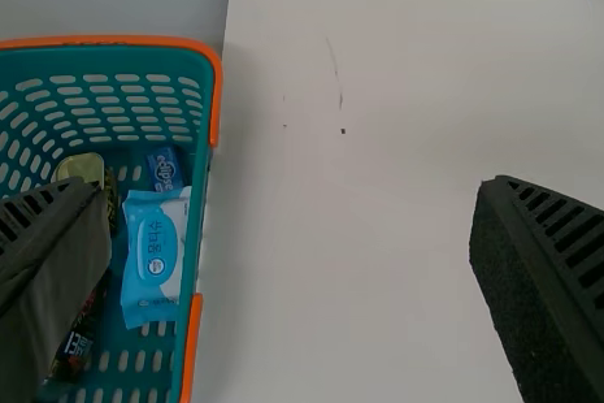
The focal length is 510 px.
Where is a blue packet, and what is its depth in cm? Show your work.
Location: (156, 216)
Opposite edges: (154, 320), (156, 193)
Span in the image = √((156 − 154)² + (320 − 193)²) = 127 px
True span ≈ 13.7 cm
Distance = focal length × true span / span in the image = 510 × 13.7 / 127 = 55.0 cm
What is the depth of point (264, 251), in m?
0.447
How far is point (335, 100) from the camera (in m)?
0.518
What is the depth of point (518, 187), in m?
0.106
